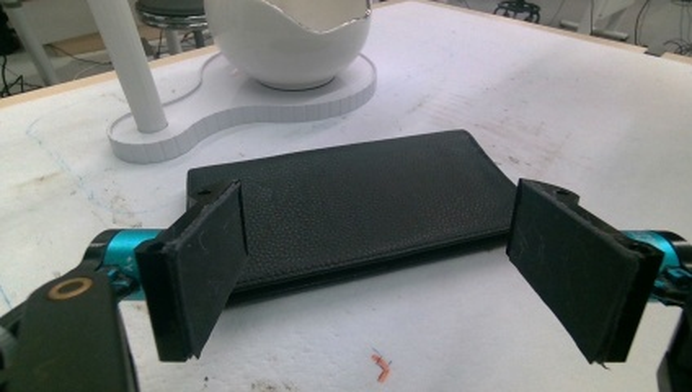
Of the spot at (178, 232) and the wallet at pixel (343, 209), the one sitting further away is the wallet at pixel (343, 209).
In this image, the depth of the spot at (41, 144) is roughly 0.256 metres.
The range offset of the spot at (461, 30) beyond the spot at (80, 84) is 0.177 metres.
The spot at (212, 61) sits 0.359 metres from the camera.
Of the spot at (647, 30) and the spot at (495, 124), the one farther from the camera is the spot at (647, 30).
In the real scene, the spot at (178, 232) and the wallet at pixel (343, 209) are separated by 0.125 metres, point to point.
